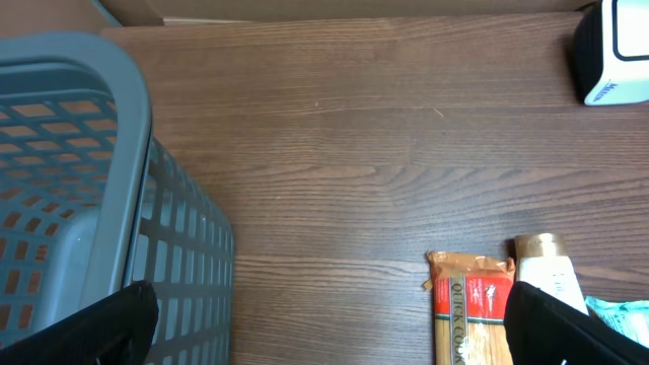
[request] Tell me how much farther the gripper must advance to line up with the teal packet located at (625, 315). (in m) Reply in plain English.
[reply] The forward distance from the fingertips along the gripper's pointing direction to the teal packet located at (625, 315) is 0.169 m.
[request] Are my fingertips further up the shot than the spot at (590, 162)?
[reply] No.
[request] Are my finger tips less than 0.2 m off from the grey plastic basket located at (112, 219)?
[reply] Yes
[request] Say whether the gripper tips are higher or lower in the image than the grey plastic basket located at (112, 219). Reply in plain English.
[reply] In the image, the gripper tips appear lower than the grey plastic basket located at (112, 219).
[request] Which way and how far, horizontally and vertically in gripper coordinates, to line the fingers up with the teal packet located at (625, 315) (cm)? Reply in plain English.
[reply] The in-plane displacement from the gripper axis to the teal packet located at (625, 315) amounts to 30.5 cm right and 19.5 cm down.
